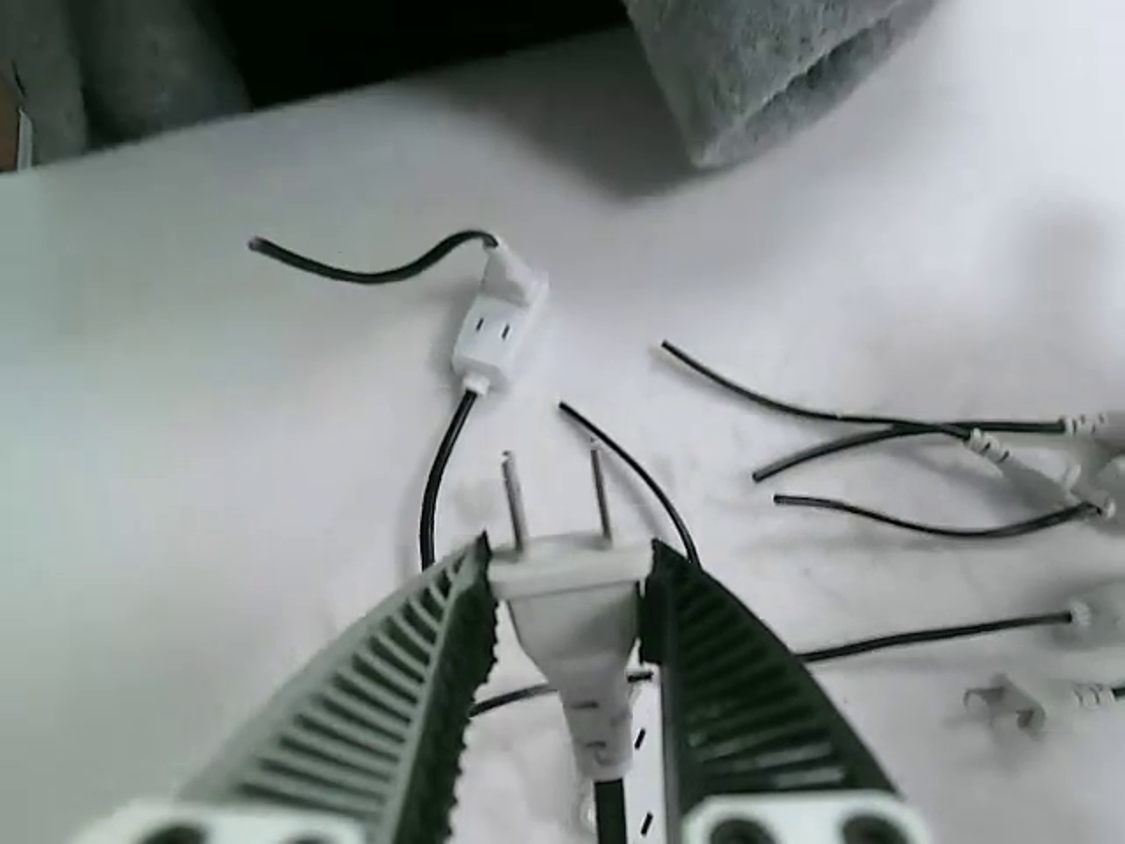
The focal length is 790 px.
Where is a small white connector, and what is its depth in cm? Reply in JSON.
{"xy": [501, 317], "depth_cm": 32.3}
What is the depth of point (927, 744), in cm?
26.8
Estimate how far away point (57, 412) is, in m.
0.330
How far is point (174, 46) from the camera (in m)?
0.369
